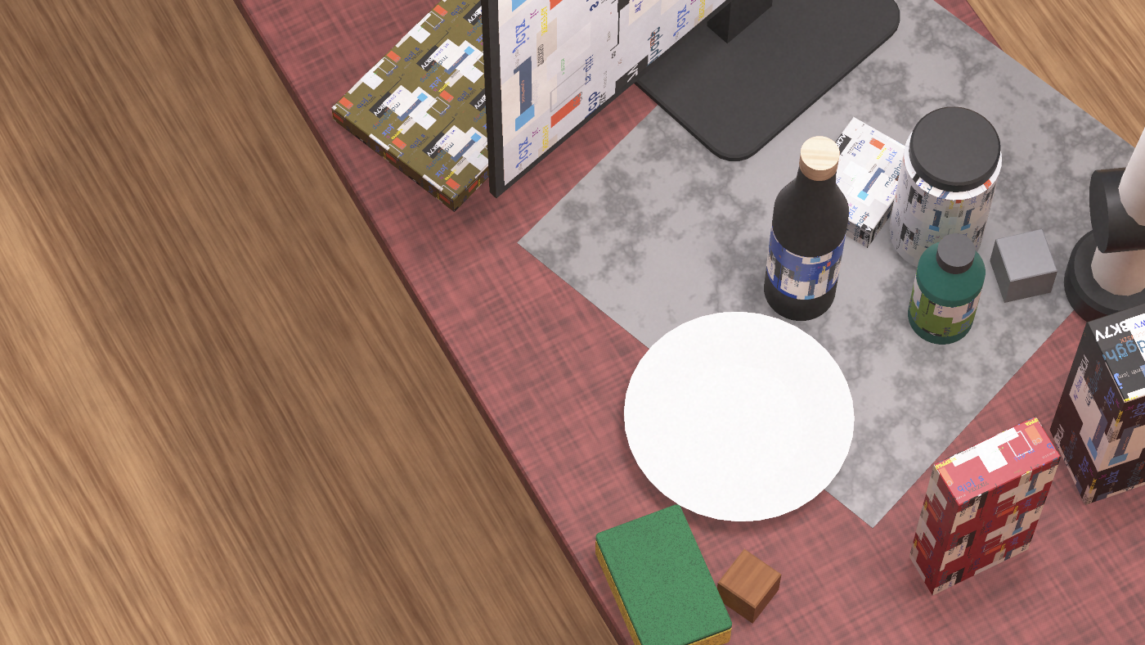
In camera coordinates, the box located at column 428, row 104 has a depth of 2.65 meters.
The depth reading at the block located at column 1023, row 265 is 2.56 meters.
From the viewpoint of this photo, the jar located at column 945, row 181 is 2.47 meters away.
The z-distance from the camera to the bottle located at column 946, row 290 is 2.50 meters.
